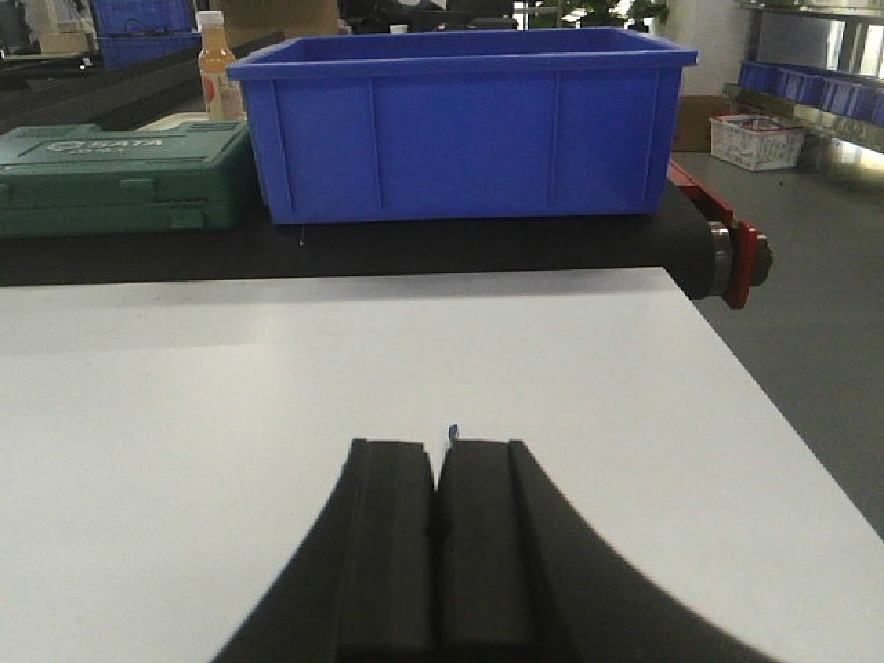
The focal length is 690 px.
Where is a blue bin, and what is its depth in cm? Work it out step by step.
Position in the image: (507, 123)
Opposite edges: (252, 130), (673, 118)
Apparent size = sqrt((673 - 252)^2 + (130 - 118)^2) = 421 px
Actual size ≈ 43.9 cm
Distance = focal length * actual size / apparent size = 690 * 43.9 / 421 = 72.0 cm
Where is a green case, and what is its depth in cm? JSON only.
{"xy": [72, 178], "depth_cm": 73.7}
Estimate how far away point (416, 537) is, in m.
0.090
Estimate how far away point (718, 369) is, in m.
0.544
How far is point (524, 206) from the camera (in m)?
0.760
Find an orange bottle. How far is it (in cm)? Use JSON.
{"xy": [223, 93], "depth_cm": 116.2}
